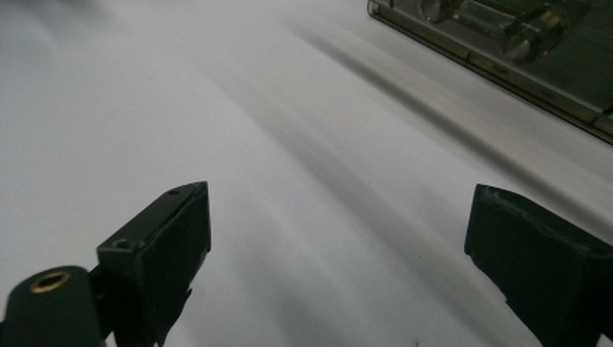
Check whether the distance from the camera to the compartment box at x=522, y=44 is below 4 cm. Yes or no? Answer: no
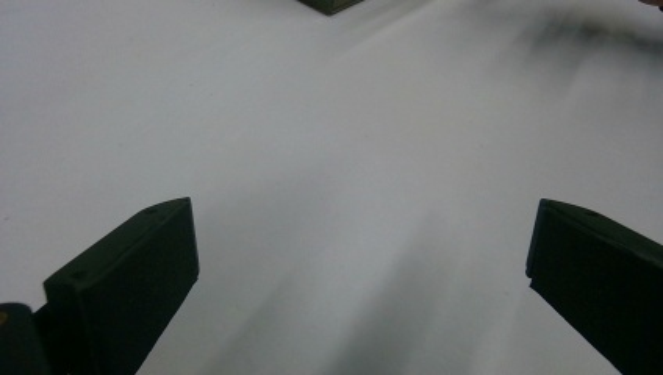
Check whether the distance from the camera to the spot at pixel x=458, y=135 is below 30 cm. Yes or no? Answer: yes
